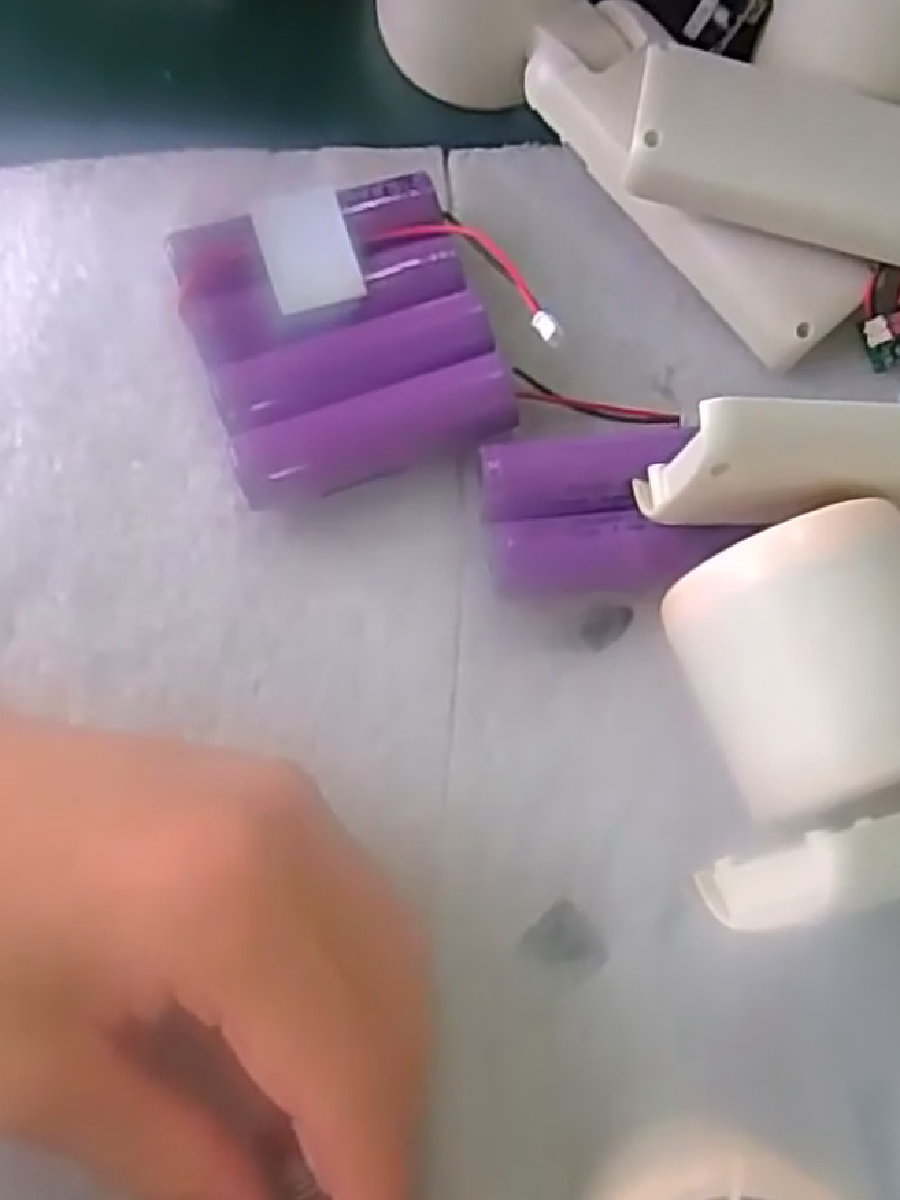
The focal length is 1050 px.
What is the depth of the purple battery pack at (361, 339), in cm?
25.0
